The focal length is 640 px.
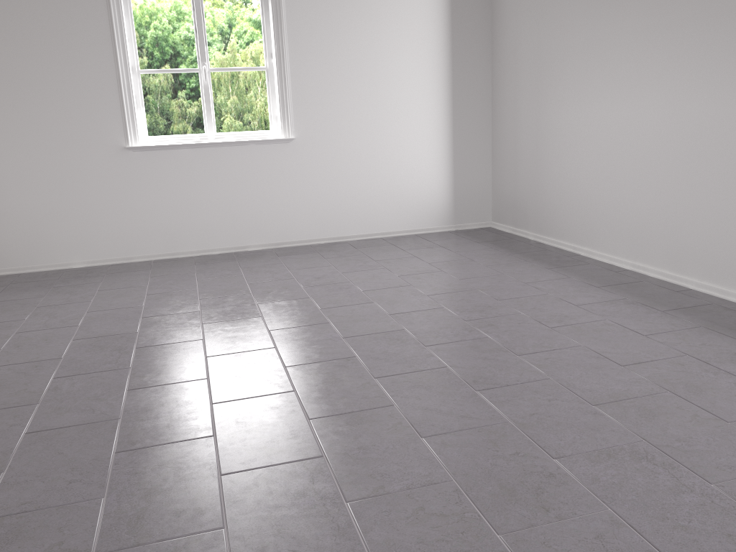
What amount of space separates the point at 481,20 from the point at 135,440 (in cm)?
444

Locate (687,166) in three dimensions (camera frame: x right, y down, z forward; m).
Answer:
(1.69, -0.58, 3.37)

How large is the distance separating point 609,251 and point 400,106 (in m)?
2.08

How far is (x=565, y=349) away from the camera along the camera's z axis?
8.62 ft

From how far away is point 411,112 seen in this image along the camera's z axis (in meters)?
5.21

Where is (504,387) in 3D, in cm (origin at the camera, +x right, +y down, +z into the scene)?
(49, 40, 229)

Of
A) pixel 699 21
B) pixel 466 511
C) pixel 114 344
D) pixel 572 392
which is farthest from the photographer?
pixel 699 21

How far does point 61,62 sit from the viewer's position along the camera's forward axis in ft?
14.6

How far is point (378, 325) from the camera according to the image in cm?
305

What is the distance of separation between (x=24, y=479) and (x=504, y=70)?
448 cm

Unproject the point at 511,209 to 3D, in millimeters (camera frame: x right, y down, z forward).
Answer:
(1183, -549, 5259)

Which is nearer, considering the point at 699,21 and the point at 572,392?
the point at 572,392

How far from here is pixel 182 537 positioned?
1541mm

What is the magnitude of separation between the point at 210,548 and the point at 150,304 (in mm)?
2361

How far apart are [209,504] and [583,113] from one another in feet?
11.6

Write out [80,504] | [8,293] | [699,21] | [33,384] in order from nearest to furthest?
[80,504]
[33,384]
[699,21]
[8,293]

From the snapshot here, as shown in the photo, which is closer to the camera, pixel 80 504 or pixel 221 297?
pixel 80 504

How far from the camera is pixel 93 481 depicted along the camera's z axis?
5.92 feet

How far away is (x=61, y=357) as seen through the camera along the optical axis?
283cm

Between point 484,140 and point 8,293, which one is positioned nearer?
point 8,293

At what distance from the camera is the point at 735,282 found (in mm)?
3152

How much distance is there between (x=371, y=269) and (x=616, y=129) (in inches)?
68.7

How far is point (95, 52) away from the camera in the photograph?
448cm
